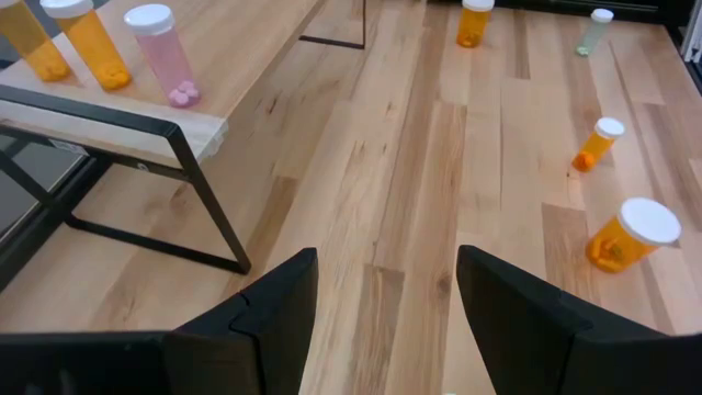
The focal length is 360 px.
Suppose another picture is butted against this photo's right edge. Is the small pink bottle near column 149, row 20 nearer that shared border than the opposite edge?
no
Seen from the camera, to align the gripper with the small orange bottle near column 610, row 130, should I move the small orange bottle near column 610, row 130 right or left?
left
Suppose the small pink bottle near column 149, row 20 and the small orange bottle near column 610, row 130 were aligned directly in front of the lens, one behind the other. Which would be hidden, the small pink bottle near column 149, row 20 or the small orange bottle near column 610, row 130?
the small orange bottle
